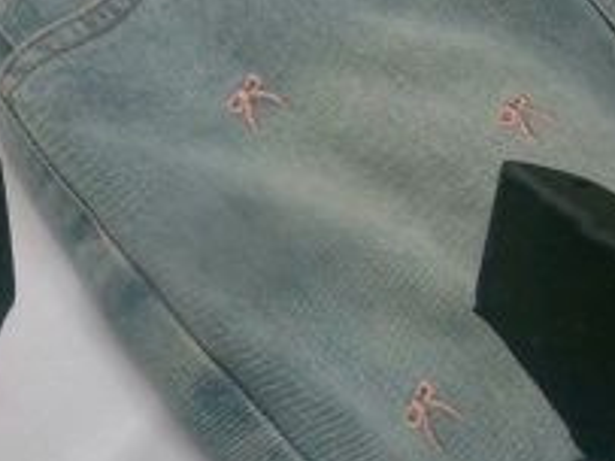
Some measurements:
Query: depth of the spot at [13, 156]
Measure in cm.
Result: 20.4 cm
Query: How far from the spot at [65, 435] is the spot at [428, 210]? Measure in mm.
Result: 132 mm
